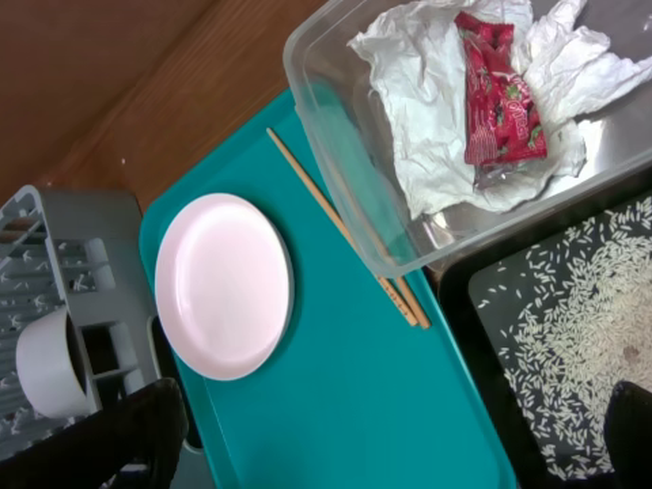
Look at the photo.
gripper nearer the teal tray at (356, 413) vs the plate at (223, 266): The teal tray
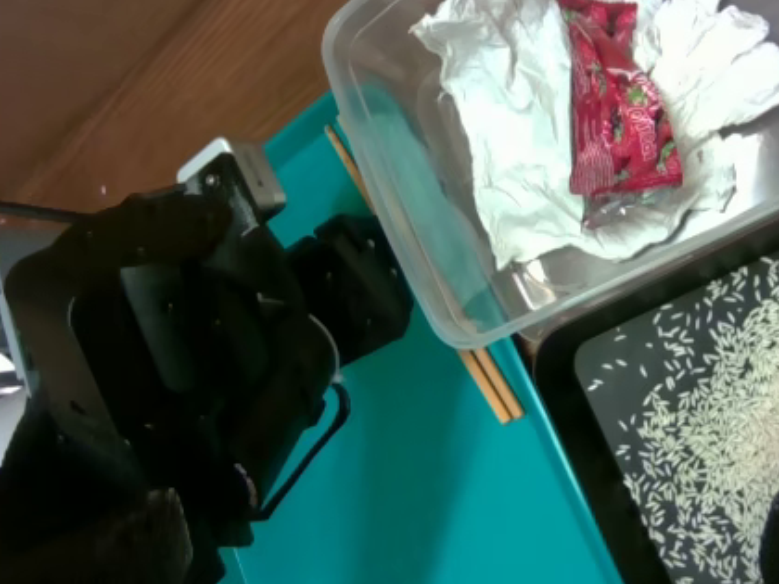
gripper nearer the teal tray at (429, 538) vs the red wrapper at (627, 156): The red wrapper
